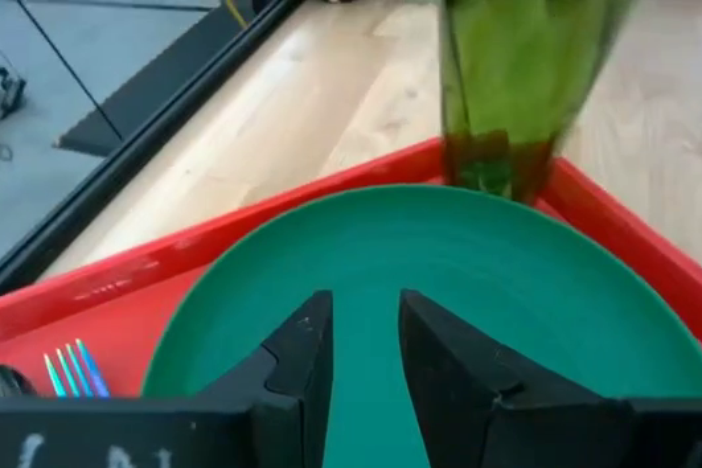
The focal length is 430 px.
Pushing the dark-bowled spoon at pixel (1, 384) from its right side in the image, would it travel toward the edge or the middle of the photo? The edge
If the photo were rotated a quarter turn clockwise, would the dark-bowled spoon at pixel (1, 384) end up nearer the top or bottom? Top
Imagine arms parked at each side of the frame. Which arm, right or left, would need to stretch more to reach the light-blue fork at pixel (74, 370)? Right
